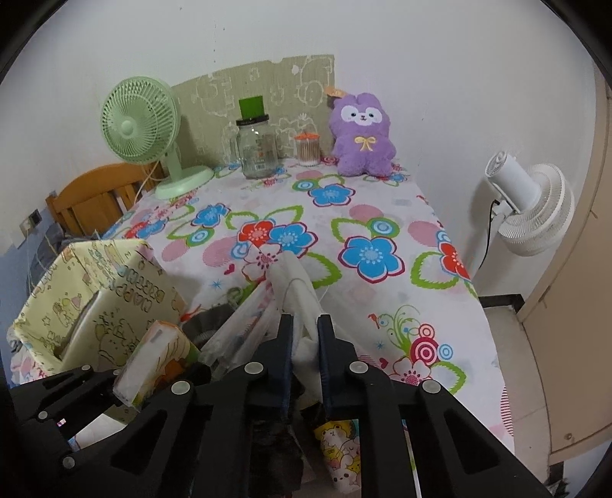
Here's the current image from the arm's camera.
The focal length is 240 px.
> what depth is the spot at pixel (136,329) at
16.3cm
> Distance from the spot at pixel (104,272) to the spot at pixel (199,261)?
13.8cm
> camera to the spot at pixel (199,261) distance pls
30.5cm
